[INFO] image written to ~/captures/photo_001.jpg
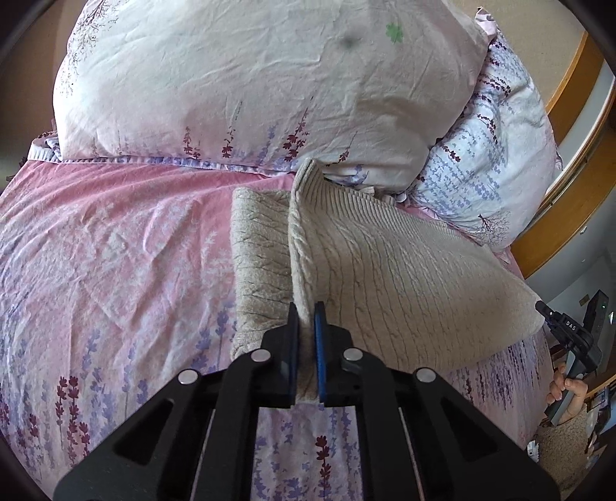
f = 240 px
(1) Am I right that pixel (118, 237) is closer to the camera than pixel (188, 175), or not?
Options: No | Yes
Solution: Yes
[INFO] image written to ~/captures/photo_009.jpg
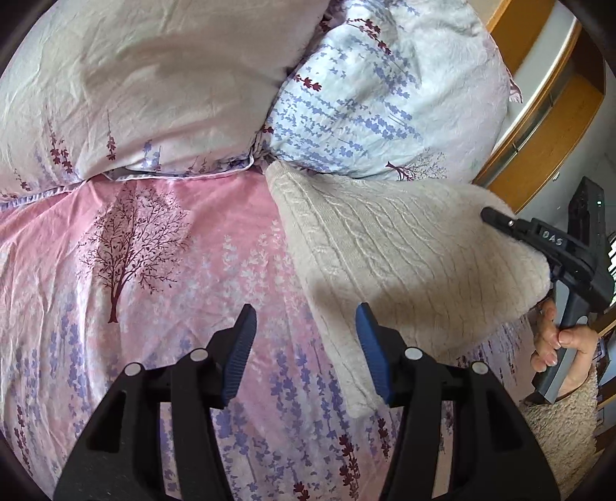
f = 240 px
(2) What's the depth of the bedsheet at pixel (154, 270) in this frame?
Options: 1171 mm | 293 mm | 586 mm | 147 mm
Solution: 147 mm
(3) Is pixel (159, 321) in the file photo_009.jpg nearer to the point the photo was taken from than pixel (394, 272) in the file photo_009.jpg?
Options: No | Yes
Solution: Yes
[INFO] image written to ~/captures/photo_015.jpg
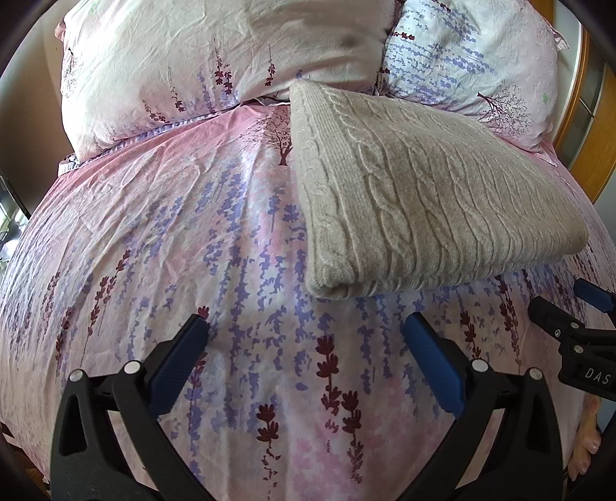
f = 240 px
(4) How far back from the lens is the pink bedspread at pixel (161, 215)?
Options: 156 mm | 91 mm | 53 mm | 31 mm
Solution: 156 mm
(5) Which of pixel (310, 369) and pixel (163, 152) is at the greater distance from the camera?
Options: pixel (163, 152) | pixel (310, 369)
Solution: pixel (163, 152)
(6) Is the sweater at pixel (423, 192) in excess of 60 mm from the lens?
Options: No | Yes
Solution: Yes
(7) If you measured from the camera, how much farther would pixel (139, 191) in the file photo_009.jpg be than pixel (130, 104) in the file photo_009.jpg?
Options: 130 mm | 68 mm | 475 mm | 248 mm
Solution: 68 mm
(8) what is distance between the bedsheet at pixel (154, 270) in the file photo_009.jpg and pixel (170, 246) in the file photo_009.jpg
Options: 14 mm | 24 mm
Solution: 24 mm
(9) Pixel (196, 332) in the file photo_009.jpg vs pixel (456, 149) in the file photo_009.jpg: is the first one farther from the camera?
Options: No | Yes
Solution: No
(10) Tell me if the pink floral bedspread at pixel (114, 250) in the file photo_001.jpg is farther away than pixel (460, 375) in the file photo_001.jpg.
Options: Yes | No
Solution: No
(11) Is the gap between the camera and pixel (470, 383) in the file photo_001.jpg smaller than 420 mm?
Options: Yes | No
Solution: Yes
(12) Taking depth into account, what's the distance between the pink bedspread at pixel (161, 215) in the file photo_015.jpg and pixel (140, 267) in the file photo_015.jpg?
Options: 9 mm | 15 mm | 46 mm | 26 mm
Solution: 46 mm
